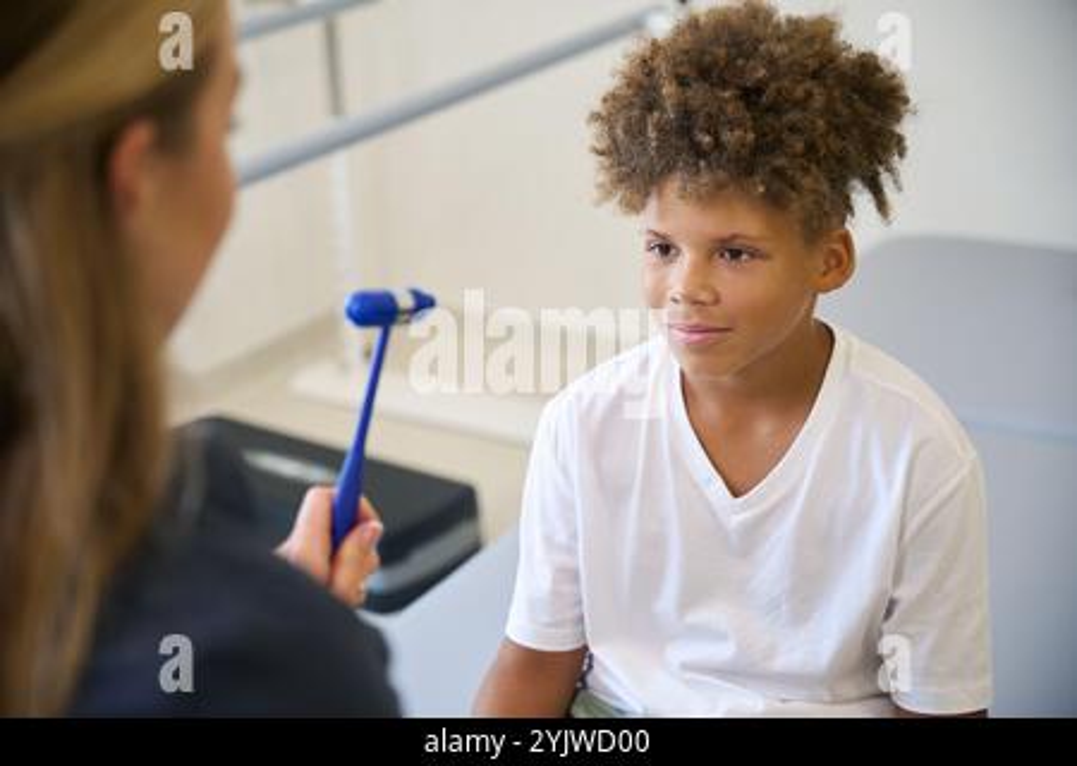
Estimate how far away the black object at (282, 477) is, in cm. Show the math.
Edges: (199, 420), (476, 497)
Real span ≈ 39.1 cm
Apparent span = √((476 - 199)² + (497 - 420)²) = 288 px
Focal length ≈ 1300 px
Distance = focal length × real span / apparent span = 1300 × 39.1 / 288 = 176.5 cm
